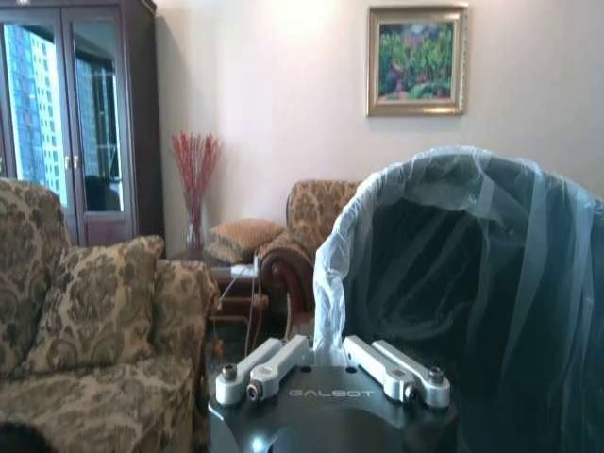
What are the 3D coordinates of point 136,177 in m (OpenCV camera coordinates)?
(-1.320, -0.305, 2.387)

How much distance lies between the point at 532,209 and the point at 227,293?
6.007 ft

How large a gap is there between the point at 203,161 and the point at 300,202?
3.007 feet

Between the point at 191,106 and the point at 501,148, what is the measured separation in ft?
8.884

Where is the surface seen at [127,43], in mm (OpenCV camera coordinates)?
(-1343, -1056, 2308)

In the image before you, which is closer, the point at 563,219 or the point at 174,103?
the point at 563,219

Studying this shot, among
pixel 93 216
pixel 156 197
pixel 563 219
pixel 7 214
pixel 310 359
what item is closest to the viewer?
pixel 310 359

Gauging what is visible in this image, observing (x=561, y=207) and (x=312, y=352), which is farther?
(x=561, y=207)

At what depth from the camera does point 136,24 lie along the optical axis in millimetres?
2416

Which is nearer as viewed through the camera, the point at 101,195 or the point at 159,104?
the point at 101,195

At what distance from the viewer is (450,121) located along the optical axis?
266.9 cm

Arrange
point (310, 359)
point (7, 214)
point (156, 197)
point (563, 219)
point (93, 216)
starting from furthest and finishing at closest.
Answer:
point (156, 197)
point (93, 216)
point (7, 214)
point (563, 219)
point (310, 359)

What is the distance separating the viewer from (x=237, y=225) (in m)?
2.360

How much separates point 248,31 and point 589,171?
10.150 ft

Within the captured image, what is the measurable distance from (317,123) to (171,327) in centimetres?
188.0

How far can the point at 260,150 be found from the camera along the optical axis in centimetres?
274.0

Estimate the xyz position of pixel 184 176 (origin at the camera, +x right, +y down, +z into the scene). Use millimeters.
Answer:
(-1005, -336, 2545)

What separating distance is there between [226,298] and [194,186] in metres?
0.995

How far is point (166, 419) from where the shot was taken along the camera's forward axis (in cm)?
96.6

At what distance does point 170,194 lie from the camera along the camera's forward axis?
2.793 meters

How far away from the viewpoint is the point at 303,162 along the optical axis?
273.4 cm

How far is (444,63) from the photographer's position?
2.621 meters

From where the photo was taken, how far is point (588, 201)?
9.11 inches
